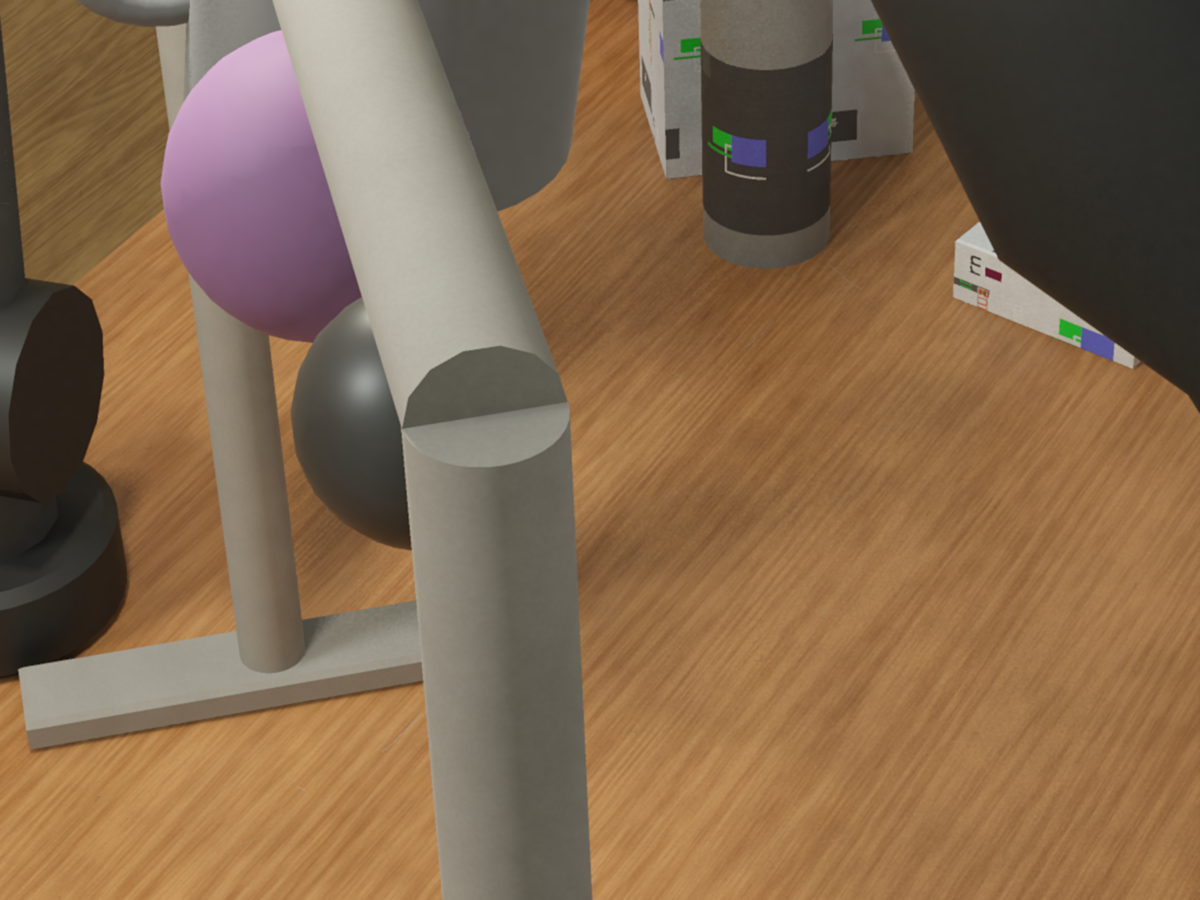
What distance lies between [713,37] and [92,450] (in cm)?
26.8

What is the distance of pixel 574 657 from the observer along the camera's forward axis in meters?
0.413

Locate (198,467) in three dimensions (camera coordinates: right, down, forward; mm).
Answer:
(-141, 6, 1112)

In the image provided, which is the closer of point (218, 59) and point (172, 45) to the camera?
point (218, 59)

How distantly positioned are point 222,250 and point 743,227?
65.2 centimetres

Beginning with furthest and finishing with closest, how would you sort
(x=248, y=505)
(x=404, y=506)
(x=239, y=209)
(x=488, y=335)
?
1. (x=248, y=505)
2. (x=239, y=209)
3. (x=404, y=506)
4. (x=488, y=335)

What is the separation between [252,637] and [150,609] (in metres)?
0.067

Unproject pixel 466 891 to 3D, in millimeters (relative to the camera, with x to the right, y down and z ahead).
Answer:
(-18, 60, 433)

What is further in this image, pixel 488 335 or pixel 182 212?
pixel 182 212

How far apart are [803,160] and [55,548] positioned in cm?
32.4

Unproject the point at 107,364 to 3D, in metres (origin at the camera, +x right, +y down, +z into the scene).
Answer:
(-0.180, -0.031, 1.162)

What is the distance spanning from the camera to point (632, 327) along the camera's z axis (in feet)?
3.841

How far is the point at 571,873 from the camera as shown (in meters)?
0.433

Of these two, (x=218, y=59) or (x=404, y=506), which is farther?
(x=218, y=59)

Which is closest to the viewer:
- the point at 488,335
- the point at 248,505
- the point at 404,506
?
the point at 488,335

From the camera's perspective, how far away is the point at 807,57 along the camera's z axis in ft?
3.764

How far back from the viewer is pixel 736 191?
118.1 centimetres

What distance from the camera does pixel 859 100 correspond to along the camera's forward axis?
124.0 cm

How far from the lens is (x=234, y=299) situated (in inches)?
21.94

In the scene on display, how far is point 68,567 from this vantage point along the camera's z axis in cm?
101.6

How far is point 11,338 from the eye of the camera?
0.965m

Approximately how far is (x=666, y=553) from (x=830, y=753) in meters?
0.111

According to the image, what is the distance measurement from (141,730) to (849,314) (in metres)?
0.323
